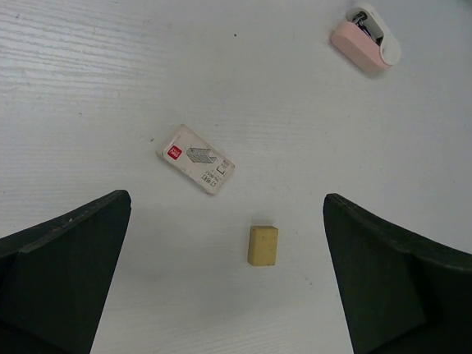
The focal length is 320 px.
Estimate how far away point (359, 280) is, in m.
0.105
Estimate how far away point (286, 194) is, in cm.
29.3
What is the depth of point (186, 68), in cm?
25.4
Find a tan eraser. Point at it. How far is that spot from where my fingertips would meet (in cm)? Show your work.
Where the fingertips would meet: pixel (224, 198), depth ≈ 14.9 cm
Tan eraser: pixel (264, 236), depth ≈ 27.6 cm
Forward = object depth − fingertip depth = 27.6 − 14.9 = 12.7 cm
Right of the fingertips ≈ 3.0 cm
Down from the fingertips ≈ 4.7 cm
Total distance = √(forward² + right² + down²) = √(12.7² + 3.0² + 4.7²) = 13.9 cm
